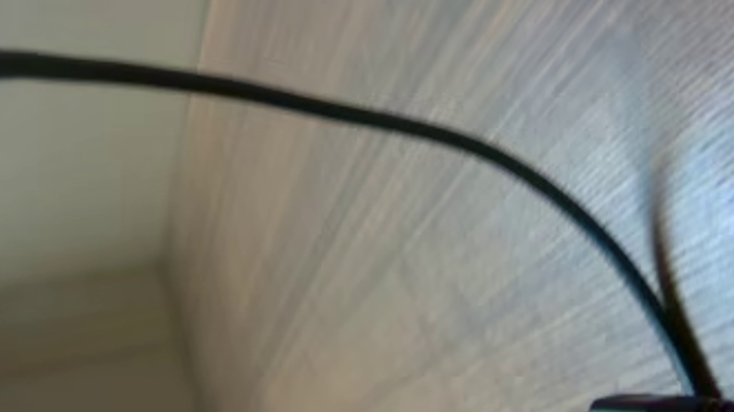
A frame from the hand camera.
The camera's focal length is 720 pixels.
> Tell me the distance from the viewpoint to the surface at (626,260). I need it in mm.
Approx. 220 mm.
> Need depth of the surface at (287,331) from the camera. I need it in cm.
Approx. 52 cm.
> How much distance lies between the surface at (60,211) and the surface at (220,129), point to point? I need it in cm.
Approx. 27 cm.
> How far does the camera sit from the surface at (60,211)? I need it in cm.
Approx. 75 cm.
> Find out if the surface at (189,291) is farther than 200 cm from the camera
No.
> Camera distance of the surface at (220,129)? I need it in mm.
Approx. 586 mm.
